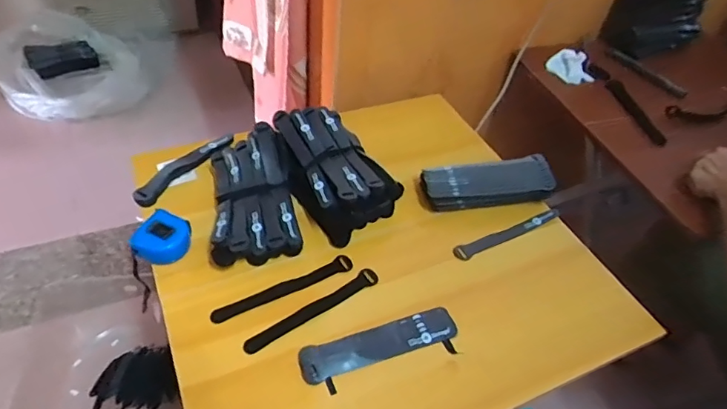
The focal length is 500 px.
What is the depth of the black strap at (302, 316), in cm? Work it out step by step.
Opposite edges: (243, 349), (375, 273)
Actual size ≈ 19.9 cm
Size in the image = √((375 − 243)² + (349 − 273)²) = 152 px
Distance from the camera = focal length × actual size ÷ size in the image = 500 × 19.9 ÷ 152 = 65.5 cm
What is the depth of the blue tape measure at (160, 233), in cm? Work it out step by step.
Opposite edges: (139, 225), (187, 252)
Actual size ≈ 7.5 cm
Size in the image = √((187 − 139)² + (252 − 225)²) = 55 px
Distance from the camera = focal length × actual size ÷ size in the image = 500 × 7.5 ÷ 55 = 68.2 cm
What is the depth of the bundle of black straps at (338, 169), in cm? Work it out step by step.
Opposite edges: (283, 111), (370, 223)
Actual size ≈ 21.9 cm
Size in the image = √((370 − 283)² + (223 − 111)²) = 142 px
Distance from the camera = focal length × actual size ÷ size in the image = 500 × 21.9 ÷ 142 = 77.1 cm
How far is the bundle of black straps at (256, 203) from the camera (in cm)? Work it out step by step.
Opposite edges: (262, 121), (288, 256)
Actual size ≈ 19.8 cm
Size in the image = √((288 − 262)² + (256 − 121)²) = 137 px
Distance from the camera = focal length × actual size ÷ size in the image = 500 × 19.8 ÷ 137 = 72.3 cm
